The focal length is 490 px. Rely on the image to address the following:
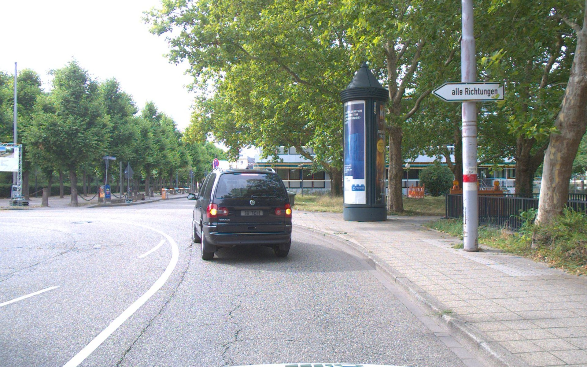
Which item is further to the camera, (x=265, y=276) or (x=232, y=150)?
(x=232, y=150)

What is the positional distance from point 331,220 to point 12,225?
40.3 ft

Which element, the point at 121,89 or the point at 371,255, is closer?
the point at 371,255

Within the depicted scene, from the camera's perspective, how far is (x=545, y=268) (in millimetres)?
7587

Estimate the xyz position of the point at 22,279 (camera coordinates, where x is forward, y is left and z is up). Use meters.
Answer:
(7.75, 4.34, -1.49)

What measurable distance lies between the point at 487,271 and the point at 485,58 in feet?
24.5

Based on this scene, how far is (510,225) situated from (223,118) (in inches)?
1080

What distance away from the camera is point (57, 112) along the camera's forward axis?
35250 mm

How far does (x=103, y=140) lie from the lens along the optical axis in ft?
115

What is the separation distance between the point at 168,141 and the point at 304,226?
44.7 metres

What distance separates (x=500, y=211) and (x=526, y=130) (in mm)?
5628

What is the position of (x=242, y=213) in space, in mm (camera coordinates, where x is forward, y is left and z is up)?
(8713, 987, -559)

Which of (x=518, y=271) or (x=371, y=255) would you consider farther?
(x=371, y=255)

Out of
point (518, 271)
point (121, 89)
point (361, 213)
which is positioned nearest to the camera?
point (518, 271)

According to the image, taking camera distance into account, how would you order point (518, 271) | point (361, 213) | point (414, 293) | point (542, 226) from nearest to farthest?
point (414, 293) → point (518, 271) → point (542, 226) → point (361, 213)

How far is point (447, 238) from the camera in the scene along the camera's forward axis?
38.3ft

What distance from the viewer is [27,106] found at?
42343 millimetres

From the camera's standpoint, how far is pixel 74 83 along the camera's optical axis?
34162 mm

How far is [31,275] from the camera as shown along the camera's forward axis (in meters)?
8.03

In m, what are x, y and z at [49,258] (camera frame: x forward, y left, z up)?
(10.02, 5.04, -1.52)

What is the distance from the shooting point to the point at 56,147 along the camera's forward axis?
33.2 m

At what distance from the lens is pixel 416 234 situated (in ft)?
41.3

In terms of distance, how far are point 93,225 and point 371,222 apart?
32.3 ft
